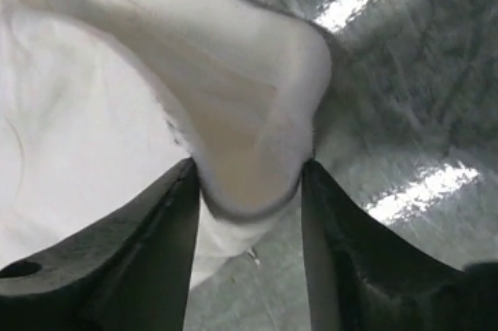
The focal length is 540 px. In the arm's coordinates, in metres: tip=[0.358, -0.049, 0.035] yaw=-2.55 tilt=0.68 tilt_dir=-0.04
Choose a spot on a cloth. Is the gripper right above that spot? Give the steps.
Cloth: pixel (24, 63)
Where the gripper would land: (267, 157)
Error right in the picture ≈ -0.116 m
Error up in the picture ≈ 0.002 m
Picture right, in the arm's axes = (cos(yaw), sin(yaw)) = (cos(-2.55), sin(-2.55)) = (-0.830, -0.558)
Picture up, in the arm's axes = (-sin(yaw), cos(yaw)) = (0.558, -0.830)
Move = error right · picture right + error up · picture up = -0.116 · (-0.830, -0.558) + 0.002 · (0.558, -0.830) = (0.097, 0.063) m
New position = tip + move = (0.358, -0.049) + (0.097, 0.063) = (0.455, 0.014) m
Distance to move = √(0.097² + 0.063²) = 0.116 m
Lined up (within 0.02 m)? 0.116 ≥ 0.02, so no
